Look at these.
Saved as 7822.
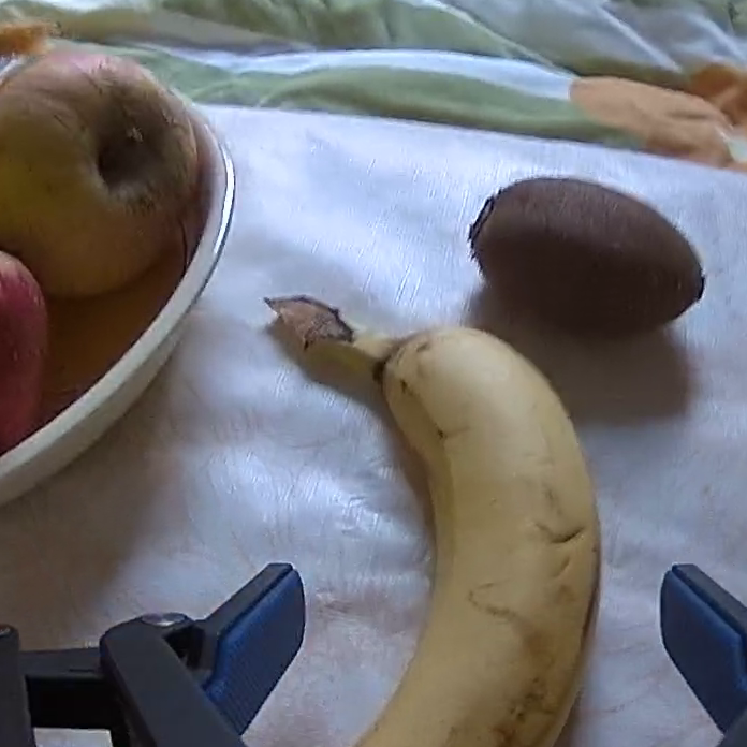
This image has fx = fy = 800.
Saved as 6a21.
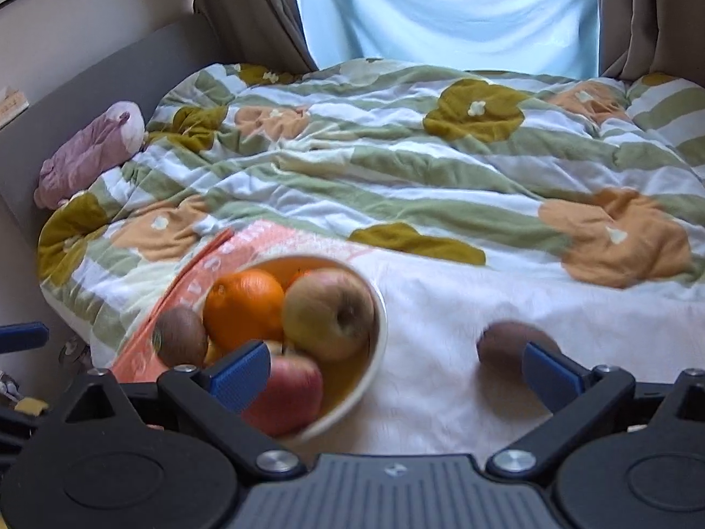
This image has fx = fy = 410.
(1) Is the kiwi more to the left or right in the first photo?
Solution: Right.
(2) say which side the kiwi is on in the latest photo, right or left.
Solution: Left.
